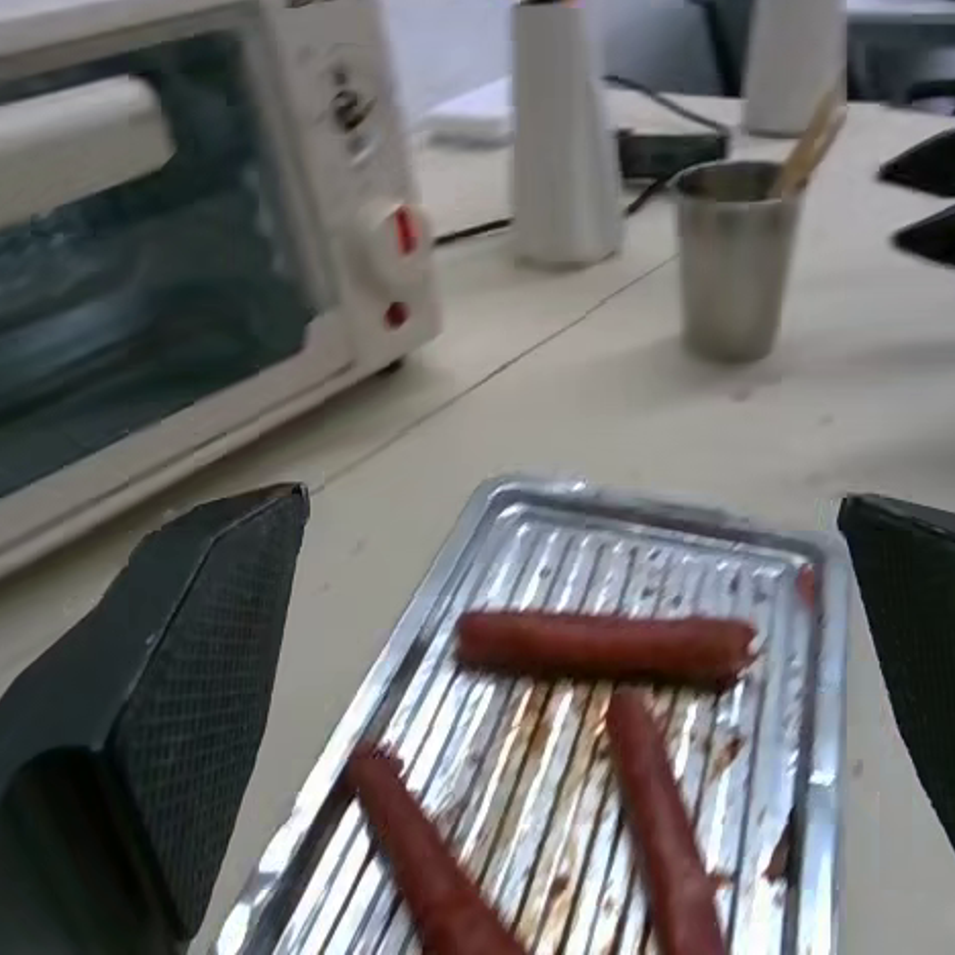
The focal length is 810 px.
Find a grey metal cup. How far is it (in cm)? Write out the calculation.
Location: (735, 231)
Endpoints: (680, 265), (790, 256)
Apparent size = √((790 - 680)² + (265 - 256)²) = 110 px
Actual size ≈ 5.3 cm
Distance = focal length × actual size / apparent size = 810 × 5.3 / 110 = 39.0 cm
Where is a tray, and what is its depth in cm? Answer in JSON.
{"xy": [505, 756], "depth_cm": 23.8}
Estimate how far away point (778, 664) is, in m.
0.25
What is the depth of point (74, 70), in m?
0.26
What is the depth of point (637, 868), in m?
0.21
